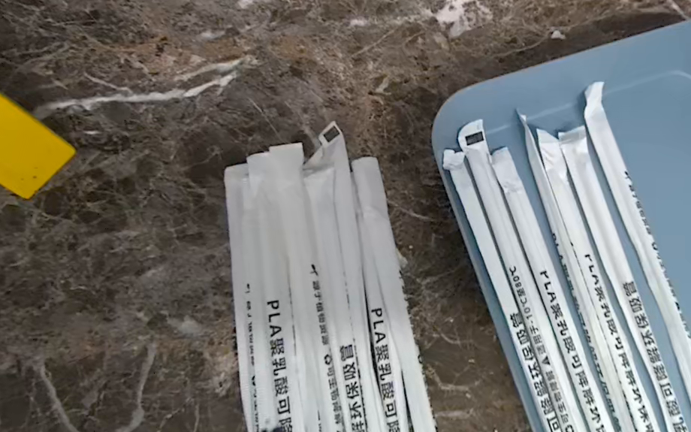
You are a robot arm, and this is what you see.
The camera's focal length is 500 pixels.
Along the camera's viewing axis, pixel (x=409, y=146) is 27 cm out.
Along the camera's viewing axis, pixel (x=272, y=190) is 25 cm out.
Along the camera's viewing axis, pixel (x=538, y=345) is 23 cm out.
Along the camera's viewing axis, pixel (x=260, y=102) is 28 cm out.
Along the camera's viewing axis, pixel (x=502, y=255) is 24 cm out.
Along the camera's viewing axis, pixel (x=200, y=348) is 26 cm out.
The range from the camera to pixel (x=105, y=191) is 28 cm.
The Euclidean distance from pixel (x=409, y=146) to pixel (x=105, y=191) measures 15 cm.
